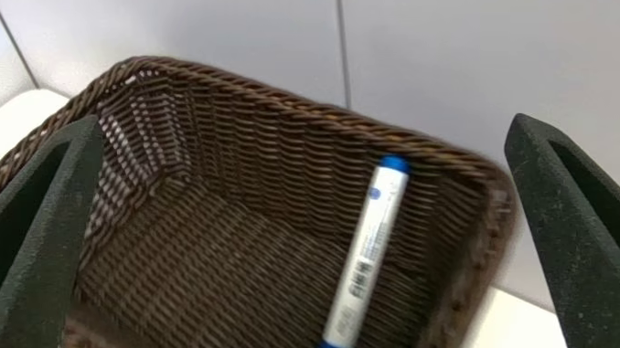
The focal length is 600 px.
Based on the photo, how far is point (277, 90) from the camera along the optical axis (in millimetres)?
377

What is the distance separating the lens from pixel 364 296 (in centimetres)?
32.3

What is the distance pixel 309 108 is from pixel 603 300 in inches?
11.12

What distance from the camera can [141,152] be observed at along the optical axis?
17.58 inches

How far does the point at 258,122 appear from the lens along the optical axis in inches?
15.29

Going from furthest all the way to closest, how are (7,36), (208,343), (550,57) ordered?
(7,36) → (208,343) → (550,57)

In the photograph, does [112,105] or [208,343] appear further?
[112,105]

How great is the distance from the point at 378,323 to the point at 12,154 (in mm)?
257

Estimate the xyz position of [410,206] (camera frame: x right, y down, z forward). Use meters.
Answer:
(0.058, 0.019, 0.359)

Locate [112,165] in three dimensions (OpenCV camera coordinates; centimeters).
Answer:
(-14.7, -0.6, 43.0)

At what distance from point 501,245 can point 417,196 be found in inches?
2.86

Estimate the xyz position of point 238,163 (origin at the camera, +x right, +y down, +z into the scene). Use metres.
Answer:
(-0.053, -0.008, 0.427)

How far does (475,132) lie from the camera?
1.031ft

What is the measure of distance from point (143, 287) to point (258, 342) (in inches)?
3.66

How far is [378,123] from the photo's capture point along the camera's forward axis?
34.6cm

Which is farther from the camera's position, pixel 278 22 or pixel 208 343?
pixel 208 343

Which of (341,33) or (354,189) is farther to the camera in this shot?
(354,189)

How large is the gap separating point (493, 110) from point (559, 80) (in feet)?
0.122

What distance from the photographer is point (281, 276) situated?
39.8 centimetres

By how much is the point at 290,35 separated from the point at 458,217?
140 mm

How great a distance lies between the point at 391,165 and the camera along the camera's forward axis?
0.332m

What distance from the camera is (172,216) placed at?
44.3cm

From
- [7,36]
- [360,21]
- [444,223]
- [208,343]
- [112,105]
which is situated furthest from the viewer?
[7,36]
